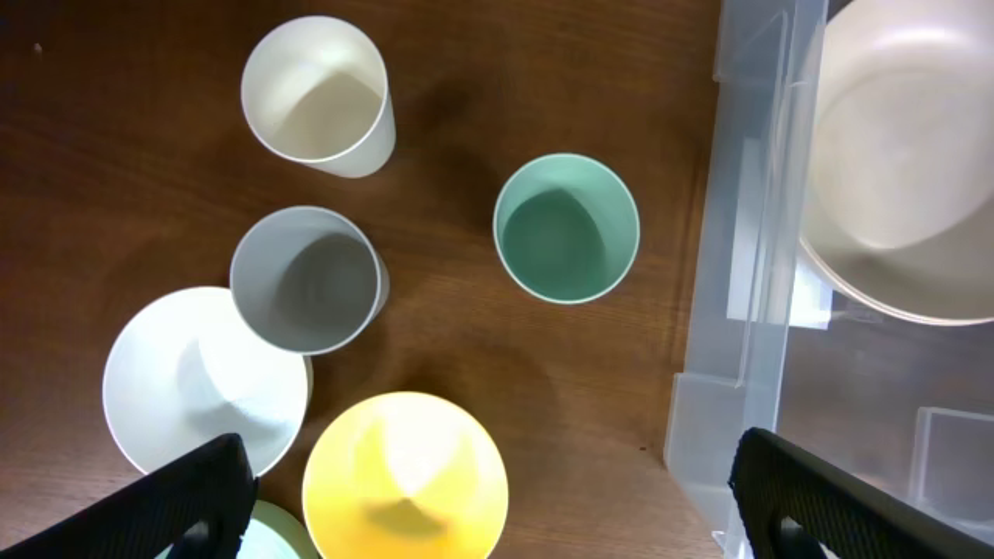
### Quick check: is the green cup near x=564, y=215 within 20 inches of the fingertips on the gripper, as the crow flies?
Yep.

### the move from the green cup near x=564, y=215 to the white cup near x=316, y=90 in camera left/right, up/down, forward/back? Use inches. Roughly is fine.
6 to the left; 3 up; 1 back

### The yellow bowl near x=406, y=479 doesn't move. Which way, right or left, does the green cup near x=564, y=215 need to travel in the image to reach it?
left

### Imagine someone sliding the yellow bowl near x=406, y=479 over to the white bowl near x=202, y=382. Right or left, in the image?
left

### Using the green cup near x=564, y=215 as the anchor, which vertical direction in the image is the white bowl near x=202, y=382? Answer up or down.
down

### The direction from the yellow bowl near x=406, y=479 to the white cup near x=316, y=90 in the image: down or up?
up

